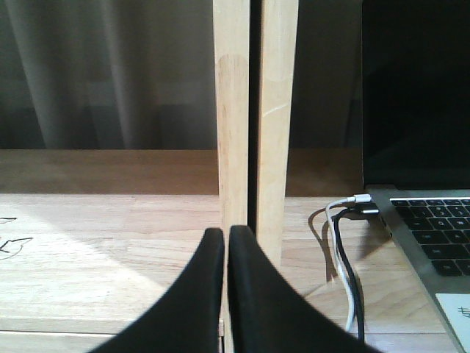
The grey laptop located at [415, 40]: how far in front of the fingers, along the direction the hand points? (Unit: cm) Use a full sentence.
Measured along the approach axis, the fingertips are short of the grey laptop located at [415, 40] by 31.9 cm.

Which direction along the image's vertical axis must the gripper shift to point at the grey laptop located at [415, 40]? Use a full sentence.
Aiming the end effector at the grey laptop located at [415, 40] requires, in the camera image, a move up.

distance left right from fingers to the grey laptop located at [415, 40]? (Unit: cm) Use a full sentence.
The arm's lateral step to align the jaws with the grey laptop located at [415, 40] is 21.2 cm to the right.

